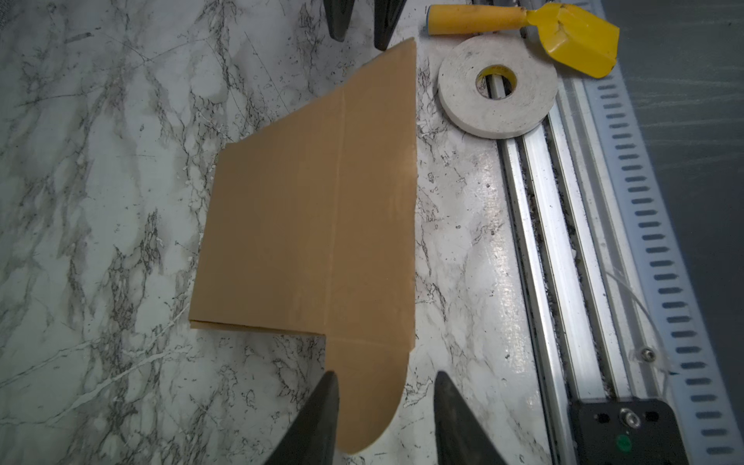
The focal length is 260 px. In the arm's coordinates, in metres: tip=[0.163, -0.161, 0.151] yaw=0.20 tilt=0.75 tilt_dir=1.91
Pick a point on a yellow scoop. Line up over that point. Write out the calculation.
Yellow scoop: at (579, 37)
Spot straight below the gripper: (384, 382)
Offset right in the image ≈ 0.186 m
Offset up in the image ≈ 0.273 m
Image right, in the arm's axes = (cos(yaw), sin(yaw)) = (cos(0.20), sin(0.20)) = (0.980, 0.199)
Image up, in the arm's axes = (-sin(yaw), cos(yaw)) = (-0.199, 0.980)
Move = offset right × image right + offset up × image up = 0.186 × (0.980, 0.199) + 0.273 × (-0.199, 0.980) = (0.128, 0.305) m
Goal = tip + move = (0.163, -0.161) + (0.128, 0.305) = (0.291, 0.144) m
Length of the move = √(0.128² + 0.305²) = 0.331 m
Lined up already (within 0.02 m)? 0.331 ≥ 0.02, so no
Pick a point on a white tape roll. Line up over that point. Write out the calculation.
White tape roll: at (510, 117)
Spot straight below the gripper: (384, 382)
Offset right in the image ≈ 0.116 m
Offset up in the image ≈ 0.203 m
Image right, in the arm's axes = (cos(yaw), sin(yaw)) = (cos(0.20), sin(0.20)) = (0.980, 0.199)
Image up, in the arm's axes = (-sin(yaw), cos(yaw)) = (-0.199, 0.980)
Move = offset right × image right + offset up × image up = 0.116 × (0.980, 0.199) + 0.203 × (-0.199, 0.980) = (0.073, 0.222) m
Goal = tip + move = (0.163, -0.161) + (0.073, 0.222) = (0.236, 0.061) m
Length of the move = √(0.073² + 0.222²) = 0.234 m
Lined up already (within 0.02 m)? 0.234 ≥ 0.02, so no
